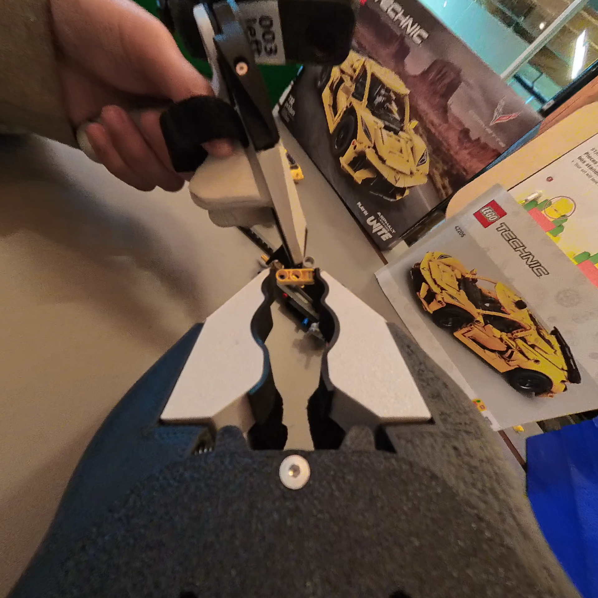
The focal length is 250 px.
Give the depth of the instruction booklet seen at (x=485, y=307) relative to the camera. Round it.
=> Its depth is about 32 cm.
I need the actual distance from the point at (x=38, y=335) to the instruction booklet seen at (x=485, y=307), not the on-screen one. Round it.
=> It's about 43 cm.
Tell me the distance between the point at (x=301, y=88) and the point at (x=151, y=153). Round it.
=> Looks like 49 cm.
Tell which is farther away: the point at (x=187, y=499) or the point at (x=518, y=377).
=> Probably the point at (x=518, y=377).
If I'm looking through this camera, how far away is the point at (x=151, y=153)? Round it.
=> The depth is 16 cm.
I need to know which is nearer the camera, the point at (x=438, y=88) or the point at (x=555, y=376).
=> The point at (x=555, y=376) is nearer the lens.
